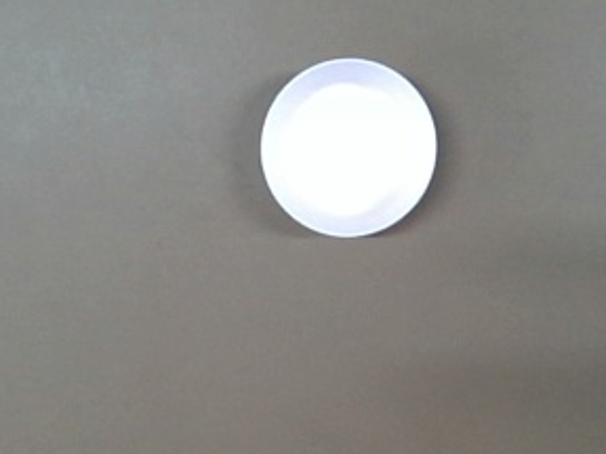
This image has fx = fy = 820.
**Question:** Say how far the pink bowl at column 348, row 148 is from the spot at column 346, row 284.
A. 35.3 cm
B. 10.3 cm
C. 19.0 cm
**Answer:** B

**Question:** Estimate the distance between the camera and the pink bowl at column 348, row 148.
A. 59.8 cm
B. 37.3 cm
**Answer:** A

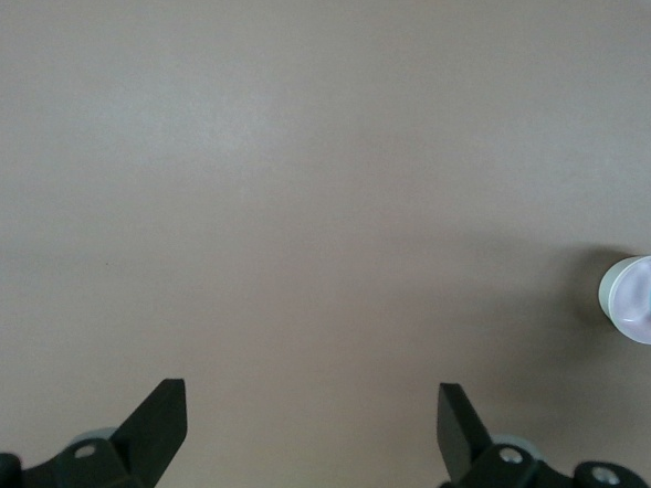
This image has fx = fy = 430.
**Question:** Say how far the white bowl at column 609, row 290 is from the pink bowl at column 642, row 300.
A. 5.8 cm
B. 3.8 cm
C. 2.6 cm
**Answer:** B

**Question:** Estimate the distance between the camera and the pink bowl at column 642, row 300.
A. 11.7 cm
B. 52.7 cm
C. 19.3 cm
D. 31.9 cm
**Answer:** B

